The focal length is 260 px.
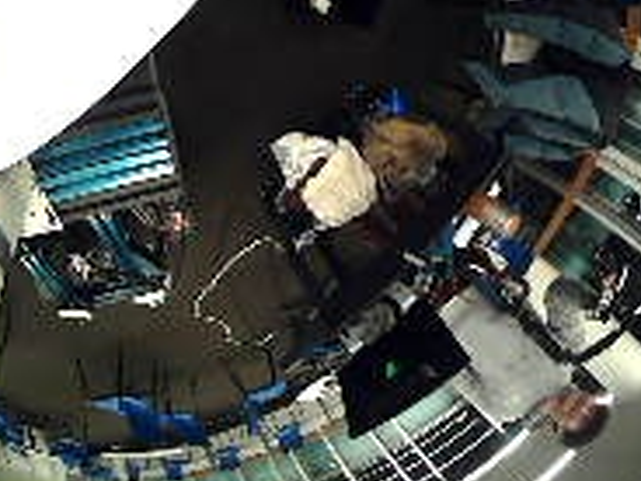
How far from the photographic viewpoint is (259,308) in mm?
2156

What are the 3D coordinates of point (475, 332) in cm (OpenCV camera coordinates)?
(62.7, 42.1, 101.3)

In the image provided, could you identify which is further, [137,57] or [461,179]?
[461,179]

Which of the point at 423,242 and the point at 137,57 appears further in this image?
the point at 423,242

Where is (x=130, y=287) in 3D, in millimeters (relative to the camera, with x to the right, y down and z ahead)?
(-488, 155, 612)

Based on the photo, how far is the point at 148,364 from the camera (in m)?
2.12

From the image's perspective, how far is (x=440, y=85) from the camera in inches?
57.30

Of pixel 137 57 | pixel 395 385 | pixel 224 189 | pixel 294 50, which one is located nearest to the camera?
pixel 137 57

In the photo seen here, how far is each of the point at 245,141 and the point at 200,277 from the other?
0.92m

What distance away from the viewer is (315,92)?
3.564ft

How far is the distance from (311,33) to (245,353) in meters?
2.84

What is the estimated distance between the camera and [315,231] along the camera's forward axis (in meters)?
1.36

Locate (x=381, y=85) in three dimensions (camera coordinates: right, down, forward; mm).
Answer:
(343, -820, 1230)

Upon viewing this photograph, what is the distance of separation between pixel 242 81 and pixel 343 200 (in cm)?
68.8

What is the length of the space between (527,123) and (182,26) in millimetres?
1486

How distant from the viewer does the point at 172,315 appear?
70.18 inches

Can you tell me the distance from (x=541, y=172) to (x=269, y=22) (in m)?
2.75

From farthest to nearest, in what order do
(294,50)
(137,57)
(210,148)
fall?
(210,148)
(294,50)
(137,57)

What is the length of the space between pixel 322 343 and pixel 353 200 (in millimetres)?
655

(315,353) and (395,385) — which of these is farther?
(315,353)

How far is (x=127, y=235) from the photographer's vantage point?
1.613 ft

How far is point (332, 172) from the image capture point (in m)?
1.05

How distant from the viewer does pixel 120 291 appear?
0.62 metres
